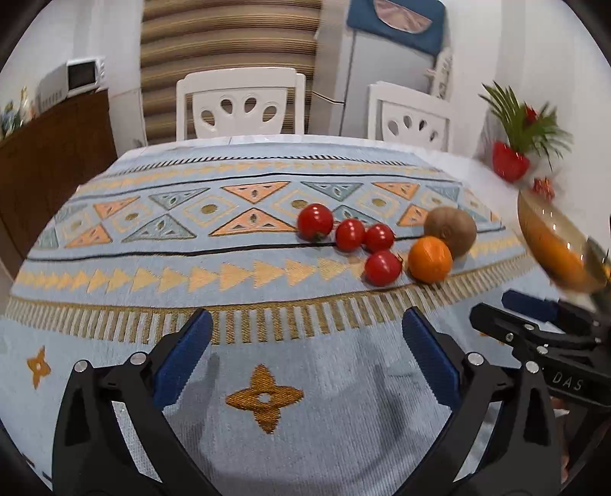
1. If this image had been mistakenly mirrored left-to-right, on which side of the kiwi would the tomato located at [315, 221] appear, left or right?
right
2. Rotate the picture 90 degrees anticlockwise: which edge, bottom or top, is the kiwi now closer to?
top
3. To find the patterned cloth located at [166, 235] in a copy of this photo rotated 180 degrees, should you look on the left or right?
right
